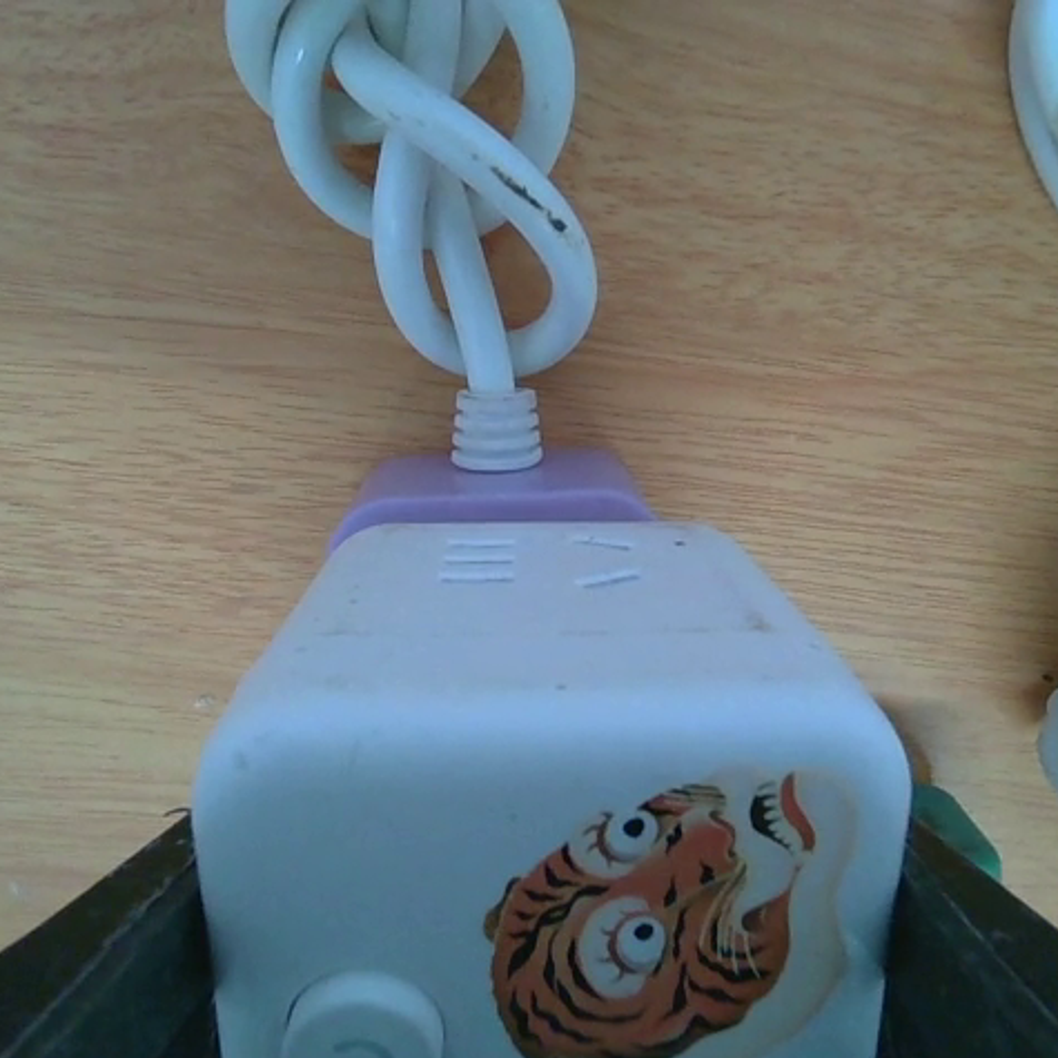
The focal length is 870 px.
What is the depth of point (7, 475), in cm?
15.0
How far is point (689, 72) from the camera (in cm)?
13.6
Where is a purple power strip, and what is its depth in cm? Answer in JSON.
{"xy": [580, 484], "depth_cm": 12.8}
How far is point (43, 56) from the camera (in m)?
0.134
